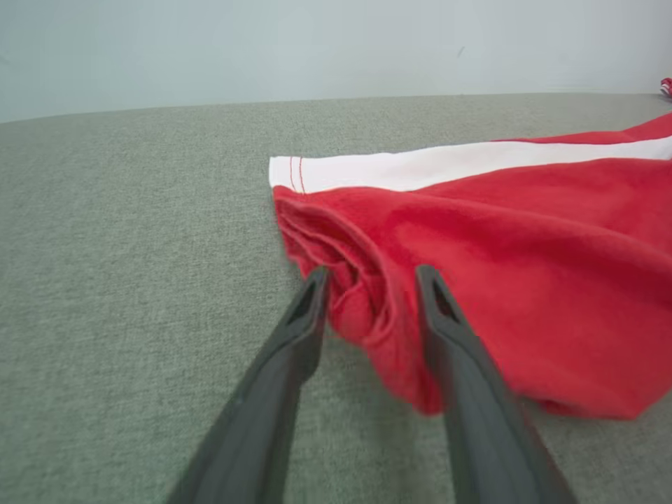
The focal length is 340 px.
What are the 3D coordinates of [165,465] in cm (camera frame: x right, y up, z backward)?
(-5.2, -6.6, -10.9)

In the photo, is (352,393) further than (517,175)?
No

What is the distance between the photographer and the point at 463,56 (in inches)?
18.24

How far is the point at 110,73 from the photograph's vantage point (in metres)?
0.41

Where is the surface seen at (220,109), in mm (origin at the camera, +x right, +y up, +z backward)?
(-98, 121, -294)

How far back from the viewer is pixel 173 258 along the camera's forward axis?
163mm

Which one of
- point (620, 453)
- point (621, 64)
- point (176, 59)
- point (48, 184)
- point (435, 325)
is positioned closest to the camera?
point (435, 325)

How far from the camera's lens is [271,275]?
0.507ft

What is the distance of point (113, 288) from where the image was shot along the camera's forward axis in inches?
6.01

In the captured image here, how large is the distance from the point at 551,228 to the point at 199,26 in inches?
17.29

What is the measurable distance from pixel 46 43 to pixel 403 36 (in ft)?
1.37

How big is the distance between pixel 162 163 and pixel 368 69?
13.39 inches

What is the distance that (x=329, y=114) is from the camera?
0.28 m

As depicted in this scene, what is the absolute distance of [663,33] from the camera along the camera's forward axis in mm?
479

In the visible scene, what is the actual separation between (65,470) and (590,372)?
173 mm

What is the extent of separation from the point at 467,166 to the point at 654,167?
0.10 meters

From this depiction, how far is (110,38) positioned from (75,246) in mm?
348

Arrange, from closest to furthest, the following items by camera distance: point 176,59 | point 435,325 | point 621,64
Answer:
point 435,325 → point 176,59 → point 621,64

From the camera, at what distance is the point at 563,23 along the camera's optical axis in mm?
450

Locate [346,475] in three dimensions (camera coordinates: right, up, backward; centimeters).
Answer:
(0.3, -6.9, -10.6)

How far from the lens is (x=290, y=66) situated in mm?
438

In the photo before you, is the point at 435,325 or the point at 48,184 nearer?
the point at 435,325

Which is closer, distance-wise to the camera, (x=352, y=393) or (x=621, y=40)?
(x=352, y=393)
